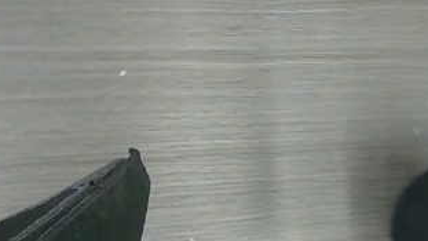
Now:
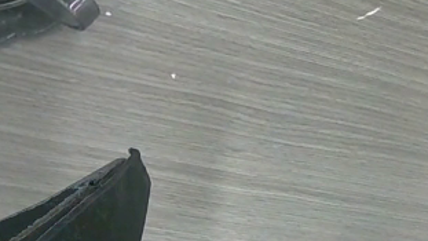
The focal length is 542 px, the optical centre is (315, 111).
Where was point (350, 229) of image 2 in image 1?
[364, 84]
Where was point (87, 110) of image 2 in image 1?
[85, 18]
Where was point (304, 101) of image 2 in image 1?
out of view
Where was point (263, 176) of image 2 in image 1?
[266, 49]
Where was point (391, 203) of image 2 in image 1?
[403, 52]
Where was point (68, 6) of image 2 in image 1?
out of view
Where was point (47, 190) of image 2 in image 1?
[67, 96]
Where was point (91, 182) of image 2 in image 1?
on the gripper
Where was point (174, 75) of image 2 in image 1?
out of view
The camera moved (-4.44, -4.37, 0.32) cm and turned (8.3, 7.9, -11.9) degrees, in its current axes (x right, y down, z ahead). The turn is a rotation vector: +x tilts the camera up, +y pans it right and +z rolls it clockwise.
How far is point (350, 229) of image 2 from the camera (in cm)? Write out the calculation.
Match in image 1: (364, 84)
Lens distortion: small
Corrected for the turn = (364, 84) rotated by (-8.3, -7.9, 11.9) degrees = (286, 165)
Disparity in x = 286 - 350 = -64 px
Pixels from centre = 286 - 315 = -29 px
Depth = (focal length · move right - pixels from centre · move ahead) / disparity = (542 · (-4.44) - (-29) · 0.32) / (-64) = (-2406.48 - (-9.28)) / (-64) = -2397.2 / (-64) = 37.5 cm
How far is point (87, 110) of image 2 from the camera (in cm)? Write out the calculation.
Match in image 1: (85, 18)
Lens distortion: small
Corrected for the turn = (85, 18) rotated by (-8.3, -7.9, 11.9) degrees = (15, 38)
Disparity in x = 15 - 87 = -72 px
Pixels from centre = 15 - 315 = -300 px
Depth = (focal length · move right - pixels from centre · move ahead) / disparity = (542 · (-4.44) - (-300) · 0.32) / (-72) = (-2406.48 - (-96)) / (-72) = -2310.48 / (-72) = 32.1 cm
